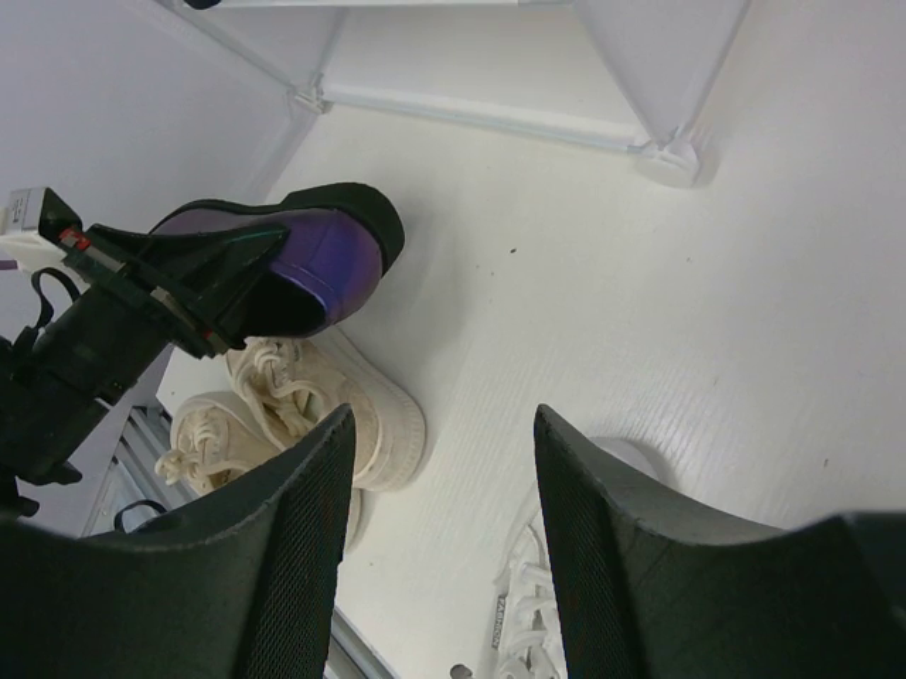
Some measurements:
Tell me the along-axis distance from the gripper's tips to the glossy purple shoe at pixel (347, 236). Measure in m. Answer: 0.213
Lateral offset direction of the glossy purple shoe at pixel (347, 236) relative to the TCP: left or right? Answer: left
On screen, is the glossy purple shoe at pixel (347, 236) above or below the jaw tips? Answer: above
